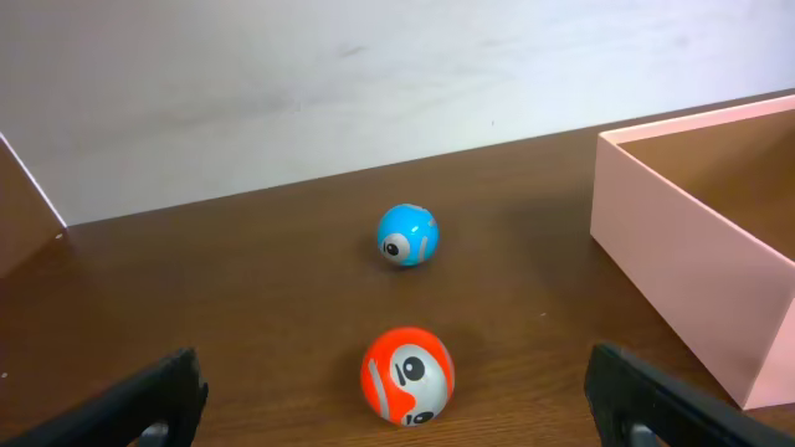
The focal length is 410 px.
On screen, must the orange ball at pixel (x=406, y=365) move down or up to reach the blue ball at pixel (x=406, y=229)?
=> up
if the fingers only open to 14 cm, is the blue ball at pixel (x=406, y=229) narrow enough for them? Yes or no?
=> Yes
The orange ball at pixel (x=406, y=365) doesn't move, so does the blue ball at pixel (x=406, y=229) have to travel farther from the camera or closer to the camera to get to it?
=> closer
